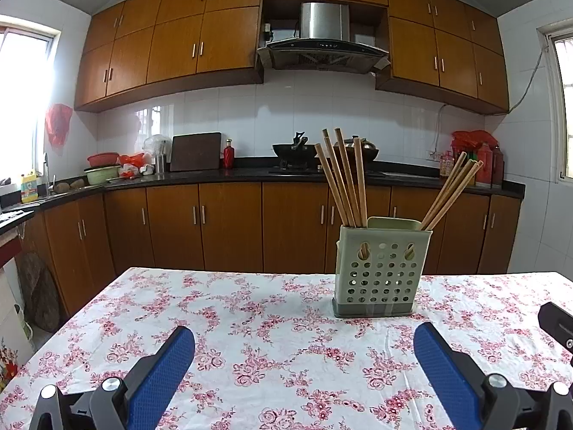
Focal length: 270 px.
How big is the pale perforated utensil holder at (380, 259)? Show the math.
Physical span ≈ 15.2 cm
Edge pixels: (377, 316), (386, 217)
Apparent span = sqrt((386 - 377)^2 + (316 - 217)^2) = 99 px
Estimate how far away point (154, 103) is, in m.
1.69
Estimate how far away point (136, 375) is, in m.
0.07
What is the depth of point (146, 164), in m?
1.76
